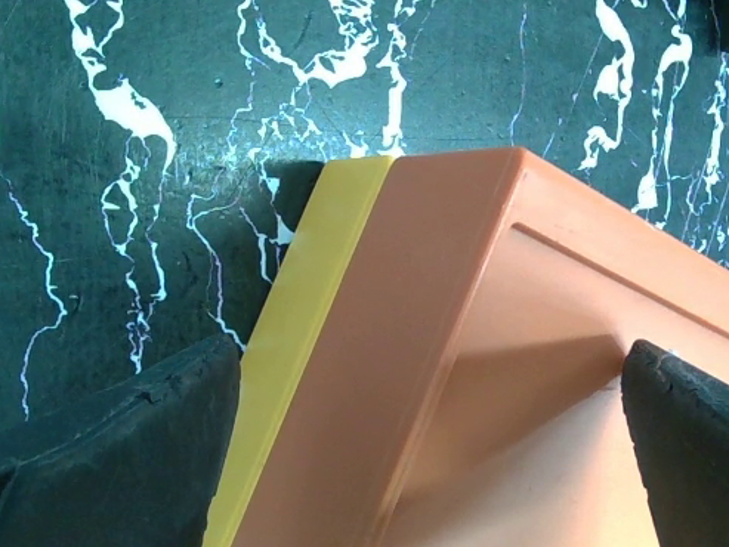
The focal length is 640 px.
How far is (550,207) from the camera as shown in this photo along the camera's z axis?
0.420ft

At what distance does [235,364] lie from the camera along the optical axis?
5.98 inches

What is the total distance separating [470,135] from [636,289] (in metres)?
0.16

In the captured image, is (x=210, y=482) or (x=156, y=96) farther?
(x=156, y=96)

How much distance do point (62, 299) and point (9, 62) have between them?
0.08 m

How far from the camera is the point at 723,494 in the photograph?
0.09 metres

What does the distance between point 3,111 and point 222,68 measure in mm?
73

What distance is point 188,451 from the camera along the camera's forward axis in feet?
0.40

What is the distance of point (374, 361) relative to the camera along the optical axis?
144mm

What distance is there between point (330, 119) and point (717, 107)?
0.22 meters

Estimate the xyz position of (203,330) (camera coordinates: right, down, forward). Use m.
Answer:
(-0.061, 0.022, 0.257)

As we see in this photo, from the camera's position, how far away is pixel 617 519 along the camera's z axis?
150 mm

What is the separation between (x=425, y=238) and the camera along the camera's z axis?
0.14 meters

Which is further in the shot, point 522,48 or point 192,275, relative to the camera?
point 522,48

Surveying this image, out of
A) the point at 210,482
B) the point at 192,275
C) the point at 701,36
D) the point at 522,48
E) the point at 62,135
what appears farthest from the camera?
the point at 701,36

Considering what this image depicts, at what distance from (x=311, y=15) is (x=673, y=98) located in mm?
193

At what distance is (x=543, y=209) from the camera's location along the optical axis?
128mm

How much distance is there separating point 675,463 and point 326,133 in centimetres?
19.0

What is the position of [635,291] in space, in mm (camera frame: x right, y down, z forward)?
(62, 4, 141)

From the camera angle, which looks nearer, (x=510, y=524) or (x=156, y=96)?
(x=510, y=524)

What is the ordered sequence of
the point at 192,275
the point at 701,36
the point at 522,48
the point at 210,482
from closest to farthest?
the point at 210,482 < the point at 192,275 < the point at 522,48 < the point at 701,36

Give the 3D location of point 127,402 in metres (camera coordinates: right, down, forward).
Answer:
(-0.036, 0.020, 0.104)

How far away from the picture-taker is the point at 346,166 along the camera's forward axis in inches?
8.08
